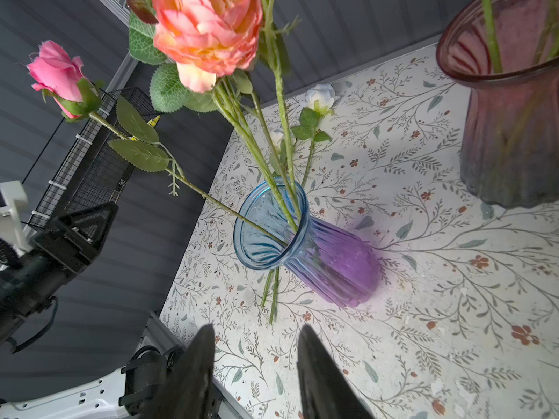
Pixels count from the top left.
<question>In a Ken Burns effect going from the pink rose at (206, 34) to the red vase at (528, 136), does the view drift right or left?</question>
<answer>Right</answer>
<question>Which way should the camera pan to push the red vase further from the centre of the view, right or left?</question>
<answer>Left</answer>
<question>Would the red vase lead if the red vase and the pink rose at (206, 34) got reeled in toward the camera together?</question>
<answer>No</answer>
